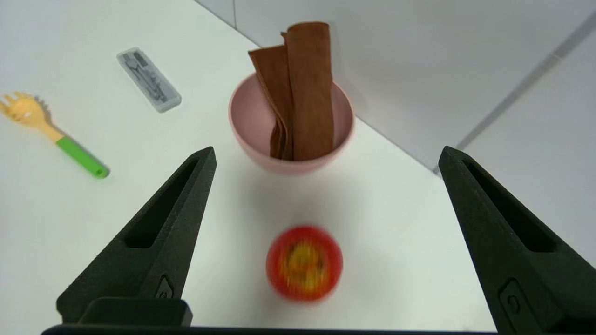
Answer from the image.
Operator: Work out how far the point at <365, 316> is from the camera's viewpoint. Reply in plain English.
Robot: Measured from the camera, the point at <365, 316> is 33cm away.
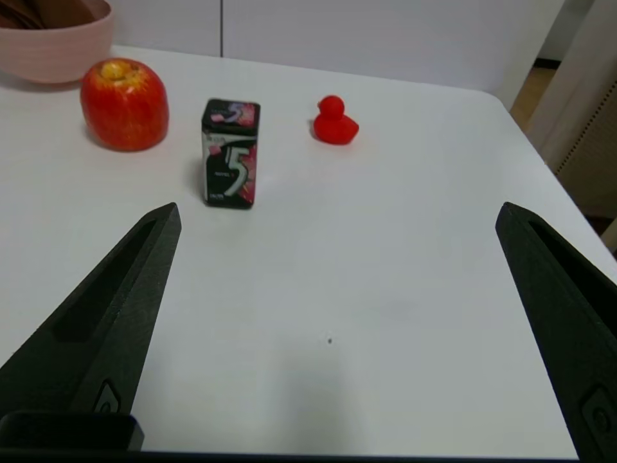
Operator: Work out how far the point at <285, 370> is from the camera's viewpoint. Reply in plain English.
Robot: Measured from the camera, the point at <285, 370> is 26cm away.
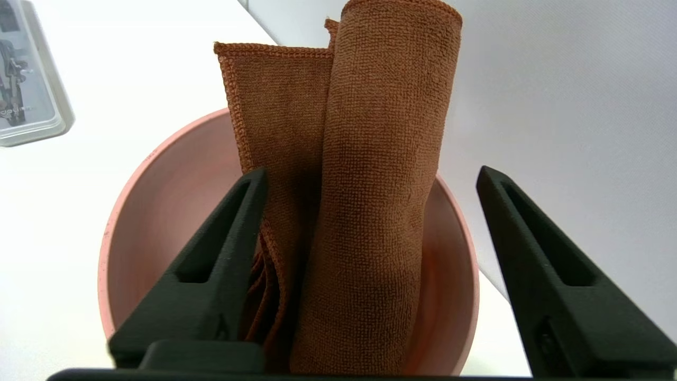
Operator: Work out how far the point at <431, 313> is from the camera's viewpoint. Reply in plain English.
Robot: Measured from the camera, the point at <431, 313> is 16cm away.
